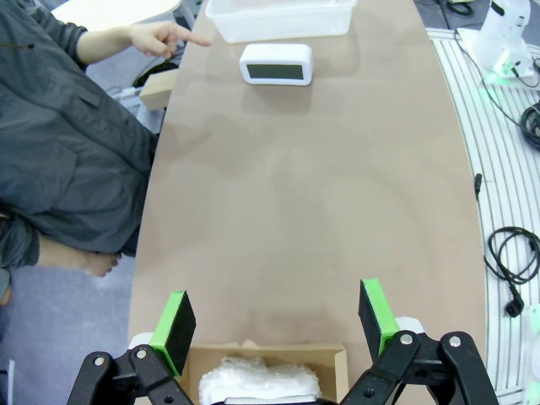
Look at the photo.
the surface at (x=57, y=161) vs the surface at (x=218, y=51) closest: the surface at (x=57, y=161)
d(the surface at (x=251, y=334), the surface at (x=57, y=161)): 17.9in
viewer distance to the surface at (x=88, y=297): 60.4in
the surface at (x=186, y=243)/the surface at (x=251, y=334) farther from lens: the surface at (x=186, y=243)
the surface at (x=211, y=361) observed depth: 17.1in
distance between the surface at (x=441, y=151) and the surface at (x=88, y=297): 72.9in
